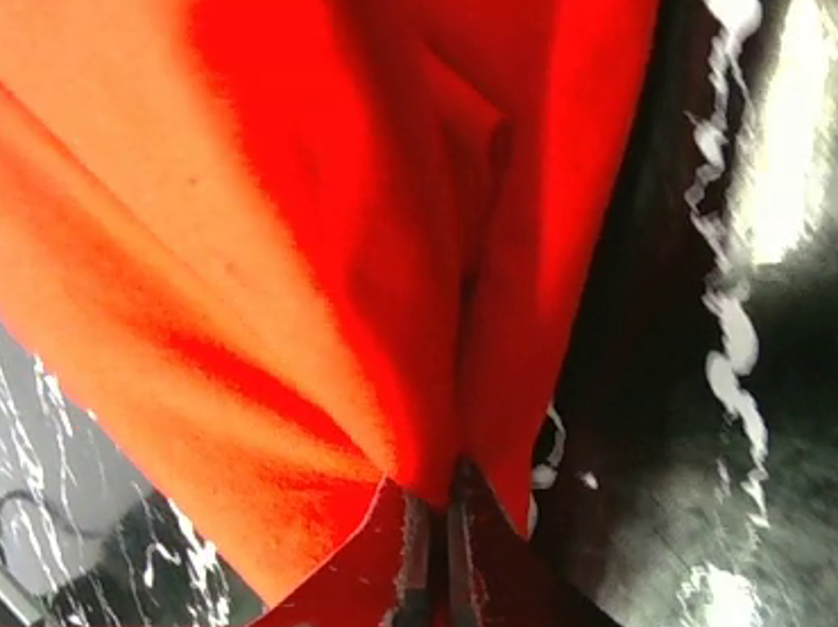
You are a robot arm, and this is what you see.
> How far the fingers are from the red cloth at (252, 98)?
Around 2.7 inches, I'd say.
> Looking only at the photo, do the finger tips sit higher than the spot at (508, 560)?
Yes.
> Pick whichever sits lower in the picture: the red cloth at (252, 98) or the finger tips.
The finger tips are lower in the picture.
